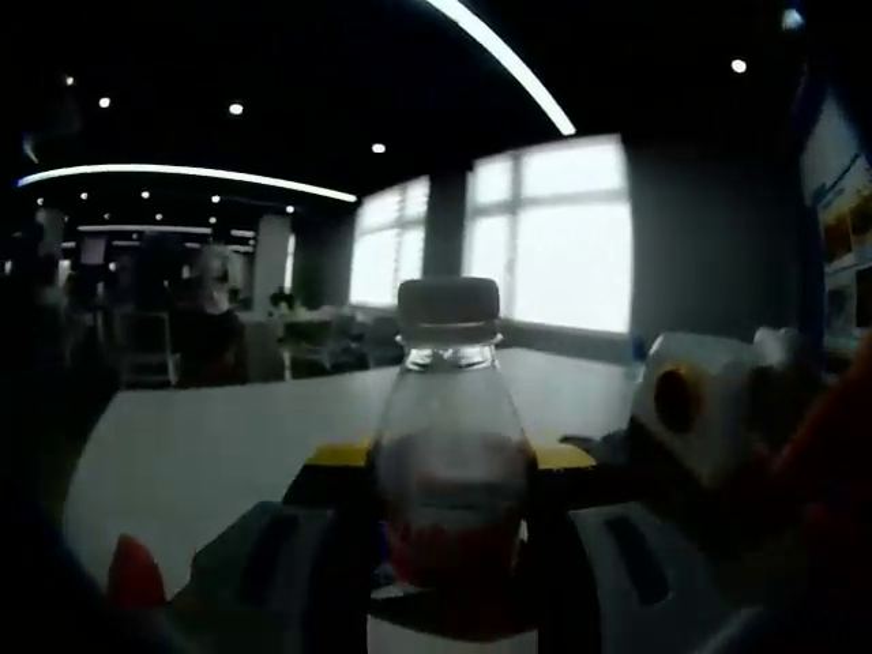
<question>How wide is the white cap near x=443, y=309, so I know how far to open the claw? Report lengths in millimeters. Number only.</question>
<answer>18</answer>
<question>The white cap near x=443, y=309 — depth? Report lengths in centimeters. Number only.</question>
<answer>7.9</answer>
